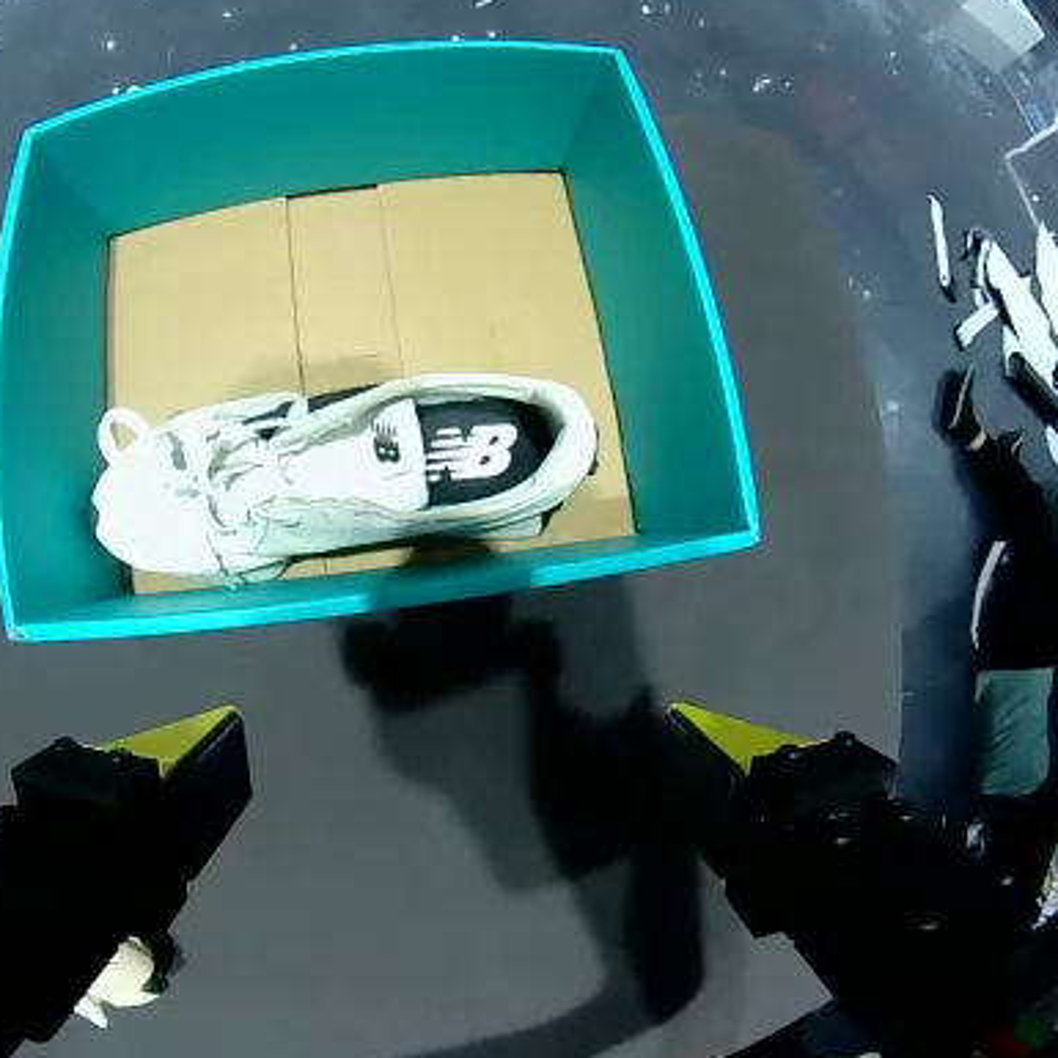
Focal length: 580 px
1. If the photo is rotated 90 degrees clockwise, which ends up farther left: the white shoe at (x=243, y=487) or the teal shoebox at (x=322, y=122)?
the white shoe
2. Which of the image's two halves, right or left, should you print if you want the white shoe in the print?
left
